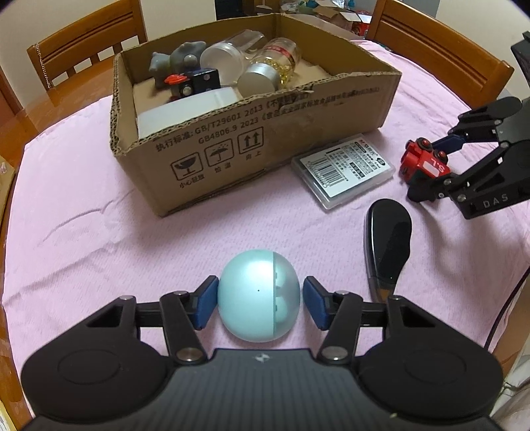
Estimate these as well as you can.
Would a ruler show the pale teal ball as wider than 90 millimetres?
nope
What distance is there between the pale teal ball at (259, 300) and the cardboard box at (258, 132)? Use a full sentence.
The vector from the pale teal ball to the cardboard box has a length of 110 millimetres.
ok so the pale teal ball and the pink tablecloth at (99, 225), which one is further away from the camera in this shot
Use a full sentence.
Looking at the pale teal ball and the pink tablecloth, the one further back is the pink tablecloth.
